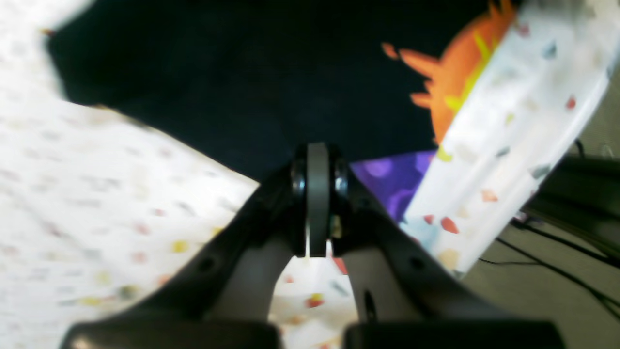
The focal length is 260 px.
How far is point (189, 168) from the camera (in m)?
0.186
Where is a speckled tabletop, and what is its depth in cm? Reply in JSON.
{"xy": [509, 140], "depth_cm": 15.1}
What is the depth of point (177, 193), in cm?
18.9
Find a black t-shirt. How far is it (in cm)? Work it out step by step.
Position in the image: (251, 92)
Endpoints: (64, 90), (423, 90)
Size in the image = 423 - 64 = 359 px
Physical size ≈ 25.2 cm
Depth = focal length · physical size / size in the image = 260 · 25.2 / 359 = 18.3 cm
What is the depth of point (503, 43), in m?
0.153
